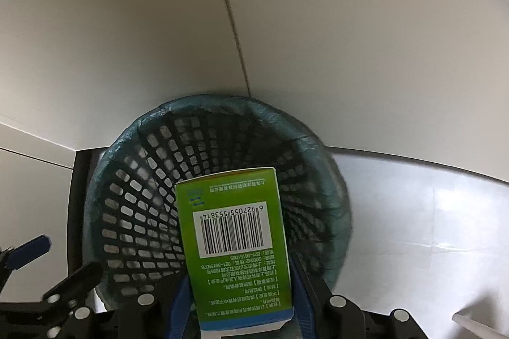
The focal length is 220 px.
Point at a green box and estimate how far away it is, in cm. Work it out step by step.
Position in the image: (230, 213)
Edge pixels: (185, 256), (285, 242)
Size in the image = √((285 - 185)² + (256 - 242)²) = 101 px
True size ≈ 4.6 cm
Distance = focal length × true size / size in the image = 220 × 4.6 / 101 = 10.0 cm
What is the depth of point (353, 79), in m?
0.15
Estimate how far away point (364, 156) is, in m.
0.41
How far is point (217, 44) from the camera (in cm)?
13.1
